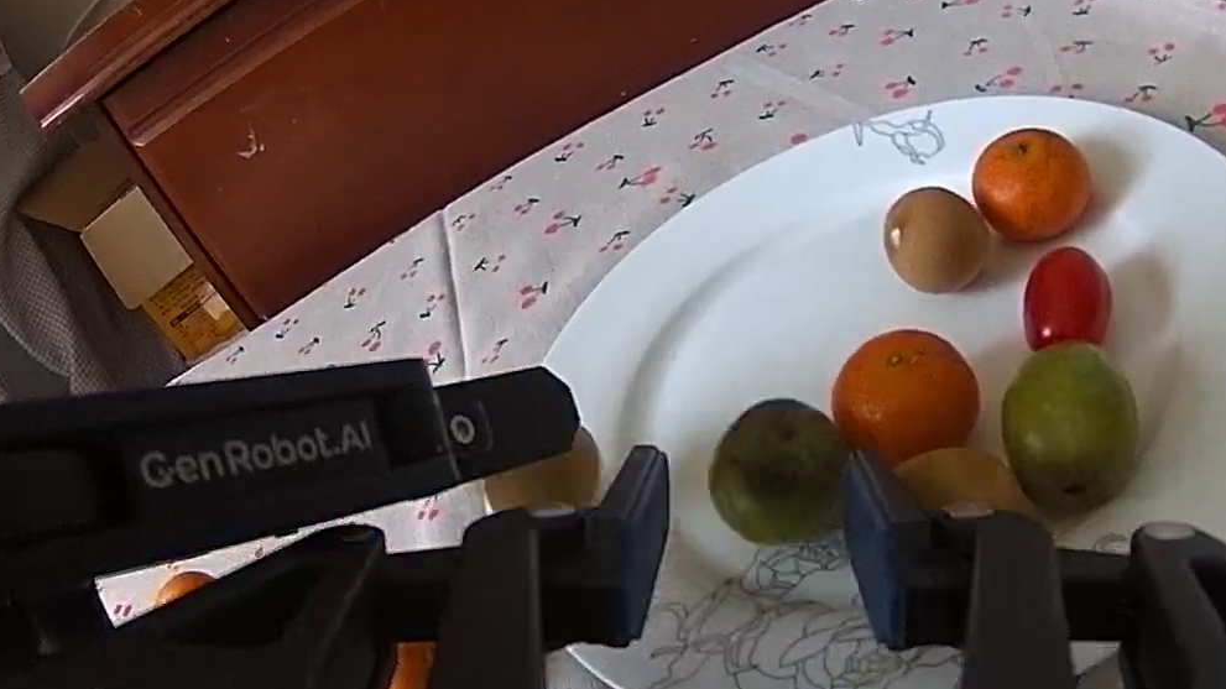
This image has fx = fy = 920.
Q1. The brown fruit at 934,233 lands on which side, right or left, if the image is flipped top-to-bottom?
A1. Right

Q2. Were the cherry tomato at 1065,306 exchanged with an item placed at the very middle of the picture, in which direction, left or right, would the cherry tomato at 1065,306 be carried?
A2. Left

